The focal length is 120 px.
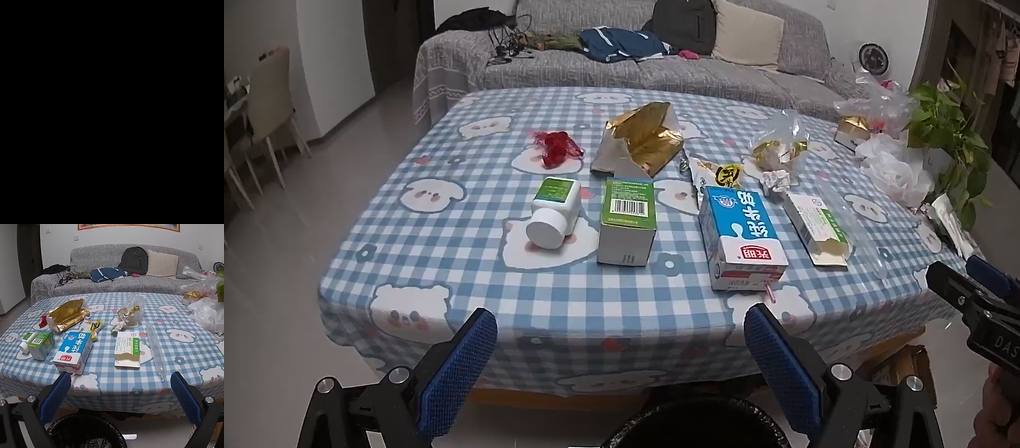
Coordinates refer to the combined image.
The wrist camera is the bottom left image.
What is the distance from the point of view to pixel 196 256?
1.337m

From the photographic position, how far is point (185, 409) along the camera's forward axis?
65 millimetres

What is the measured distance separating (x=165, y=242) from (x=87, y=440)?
91.89 inches

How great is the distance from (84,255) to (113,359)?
5.626 feet

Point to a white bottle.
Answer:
(26,343)

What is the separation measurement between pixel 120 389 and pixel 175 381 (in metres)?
0.169

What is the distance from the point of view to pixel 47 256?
1572 millimetres

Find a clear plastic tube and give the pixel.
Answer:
(156,350)

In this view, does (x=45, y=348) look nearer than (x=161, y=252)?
Yes

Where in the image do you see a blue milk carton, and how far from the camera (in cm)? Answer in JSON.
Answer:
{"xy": [74, 350], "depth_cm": 27.7}

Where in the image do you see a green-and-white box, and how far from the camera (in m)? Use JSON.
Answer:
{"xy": [43, 344], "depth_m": 0.299}

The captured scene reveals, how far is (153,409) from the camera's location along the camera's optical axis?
1.005 feet

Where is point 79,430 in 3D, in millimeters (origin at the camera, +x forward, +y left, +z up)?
(398, 151, -401)

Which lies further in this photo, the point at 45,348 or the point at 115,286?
the point at 115,286

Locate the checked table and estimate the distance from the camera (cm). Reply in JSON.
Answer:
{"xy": [189, 352], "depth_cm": 29.9}

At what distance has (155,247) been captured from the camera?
4.388ft

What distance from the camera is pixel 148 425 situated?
502 mm

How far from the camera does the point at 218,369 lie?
237 millimetres

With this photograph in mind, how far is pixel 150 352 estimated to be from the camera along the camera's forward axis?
0.313m

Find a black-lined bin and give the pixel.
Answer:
[87, 442]

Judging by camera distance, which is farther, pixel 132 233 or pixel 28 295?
pixel 28 295

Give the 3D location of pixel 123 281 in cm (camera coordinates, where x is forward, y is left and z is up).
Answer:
(114.7, -10.6, 55.4)

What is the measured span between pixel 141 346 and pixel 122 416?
0.307m
